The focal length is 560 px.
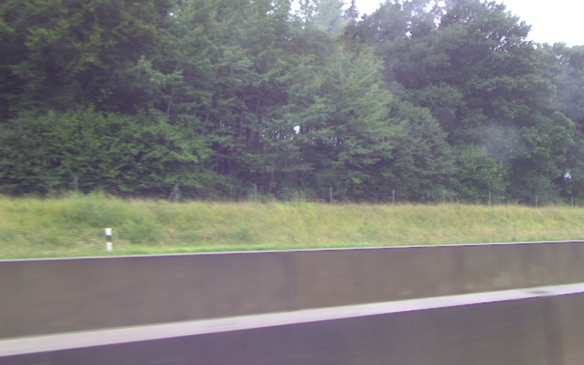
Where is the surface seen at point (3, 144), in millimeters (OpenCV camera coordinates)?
(-17475, -2173, 33444)

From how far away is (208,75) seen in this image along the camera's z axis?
1648 inches

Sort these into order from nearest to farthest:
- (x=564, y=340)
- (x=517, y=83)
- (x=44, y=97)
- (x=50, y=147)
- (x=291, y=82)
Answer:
(x=564, y=340), (x=50, y=147), (x=44, y=97), (x=291, y=82), (x=517, y=83)

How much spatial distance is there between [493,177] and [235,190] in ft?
91.2

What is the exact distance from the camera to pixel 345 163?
162 feet

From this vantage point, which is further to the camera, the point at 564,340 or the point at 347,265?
the point at 347,265

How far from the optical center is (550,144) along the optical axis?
62.1 meters

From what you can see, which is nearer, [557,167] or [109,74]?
[109,74]

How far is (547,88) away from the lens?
6315cm

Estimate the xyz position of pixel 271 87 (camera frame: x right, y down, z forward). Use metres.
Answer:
(-1.70, -7.55, 46.61)

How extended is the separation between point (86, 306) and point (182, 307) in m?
0.89

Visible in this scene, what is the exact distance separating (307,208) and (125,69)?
16337mm

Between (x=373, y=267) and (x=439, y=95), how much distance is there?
2222 inches

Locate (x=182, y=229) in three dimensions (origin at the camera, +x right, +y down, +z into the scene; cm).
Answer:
(-522, 217, 2665)

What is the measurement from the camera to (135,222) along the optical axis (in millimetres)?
24644

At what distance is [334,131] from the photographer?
48.1 metres

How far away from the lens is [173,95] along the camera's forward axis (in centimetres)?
4416

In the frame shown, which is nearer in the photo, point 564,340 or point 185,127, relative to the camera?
point 564,340

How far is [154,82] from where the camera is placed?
4176 centimetres

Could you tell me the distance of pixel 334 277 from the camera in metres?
6.21

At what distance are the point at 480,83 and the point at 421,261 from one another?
58200 mm

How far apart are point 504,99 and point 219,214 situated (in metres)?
43.0

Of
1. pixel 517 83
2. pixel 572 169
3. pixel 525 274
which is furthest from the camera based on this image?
pixel 572 169
